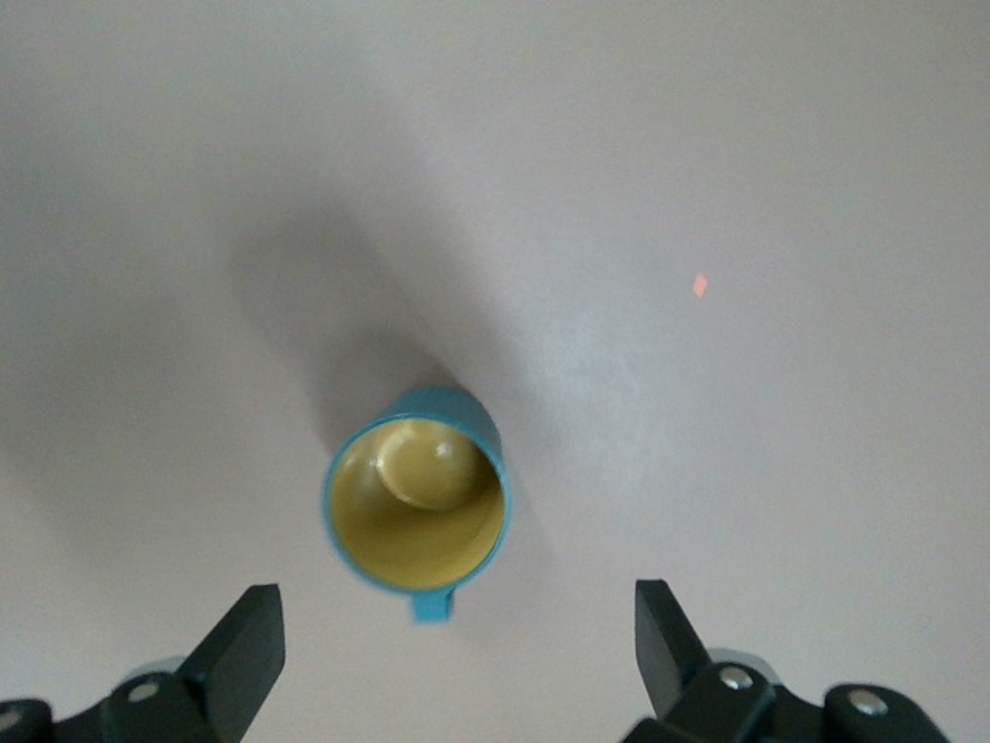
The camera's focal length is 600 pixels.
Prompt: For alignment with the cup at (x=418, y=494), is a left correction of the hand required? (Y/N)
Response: Y.

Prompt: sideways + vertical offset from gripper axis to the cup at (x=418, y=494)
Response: Left 34 mm; down 30 mm.

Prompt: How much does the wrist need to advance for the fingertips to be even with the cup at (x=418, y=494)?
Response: About 177 mm.

